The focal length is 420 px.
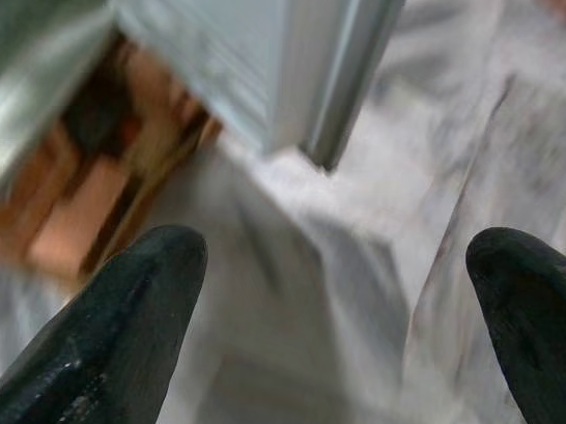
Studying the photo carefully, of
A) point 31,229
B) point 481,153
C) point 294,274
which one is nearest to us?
point 31,229

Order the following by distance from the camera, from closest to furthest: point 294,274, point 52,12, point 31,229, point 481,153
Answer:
point 52,12 < point 31,229 < point 294,274 < point 481,153

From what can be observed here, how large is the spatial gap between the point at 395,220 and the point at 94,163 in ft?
1.98

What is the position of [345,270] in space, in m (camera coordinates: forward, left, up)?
(0.832, -0.125, -0.116)

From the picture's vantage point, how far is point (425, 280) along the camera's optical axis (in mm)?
840

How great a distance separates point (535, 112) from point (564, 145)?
0.11 m

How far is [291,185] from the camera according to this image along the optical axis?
0.89m

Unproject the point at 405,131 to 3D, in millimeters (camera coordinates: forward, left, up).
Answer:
(976, -287, 188)

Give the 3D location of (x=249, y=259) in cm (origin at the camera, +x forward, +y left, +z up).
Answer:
(82.8, 6.6, -9.4)

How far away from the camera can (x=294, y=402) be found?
74.7 centimetres

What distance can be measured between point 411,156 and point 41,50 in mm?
728

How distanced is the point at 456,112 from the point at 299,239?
0.53 metres

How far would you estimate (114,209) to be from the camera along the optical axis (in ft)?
2.54

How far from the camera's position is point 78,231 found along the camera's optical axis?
0.73 metres

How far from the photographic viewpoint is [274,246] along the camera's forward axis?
840 millimetres

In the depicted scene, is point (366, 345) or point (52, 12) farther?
point (366, 345)

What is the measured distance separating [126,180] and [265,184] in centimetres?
27.0

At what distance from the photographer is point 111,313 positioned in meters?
0.06

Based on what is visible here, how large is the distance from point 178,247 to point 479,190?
0.97 metres

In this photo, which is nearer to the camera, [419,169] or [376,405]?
[376,405]

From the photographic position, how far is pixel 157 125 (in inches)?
34.59

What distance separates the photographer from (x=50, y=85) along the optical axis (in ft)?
1.73

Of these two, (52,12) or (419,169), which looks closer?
(52,12)
